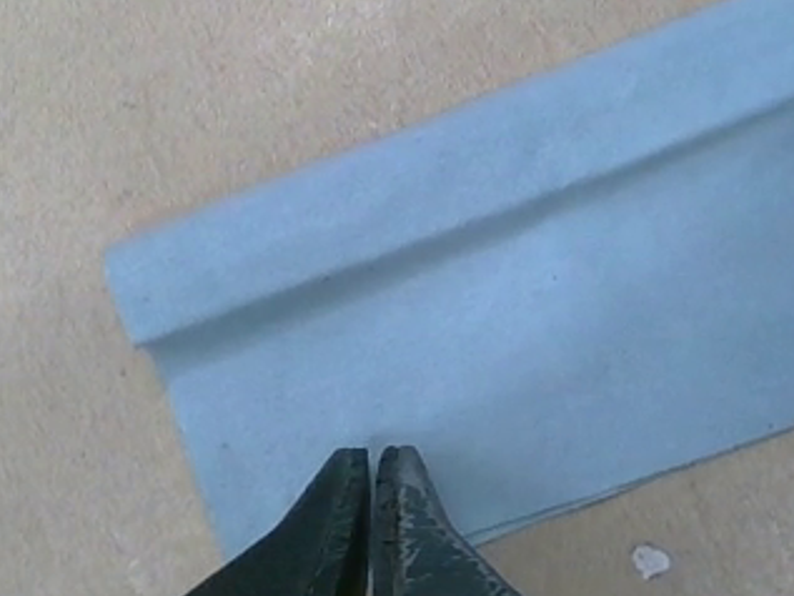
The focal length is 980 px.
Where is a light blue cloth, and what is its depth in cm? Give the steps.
Pixel: (735, 224)
Endpoints: (505, 91), (657, 473)
Apparent size = √((657 − 505)² + (473 − 91)²) = 411 px
Real size ≈ 6.6 cm
Distance = focal length × real size ÷ apparent size = 980 × 6.6 ÷ 411 = 15.7 cm
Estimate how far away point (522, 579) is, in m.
0.15
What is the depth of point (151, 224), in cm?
16.2
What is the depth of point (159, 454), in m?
0.16
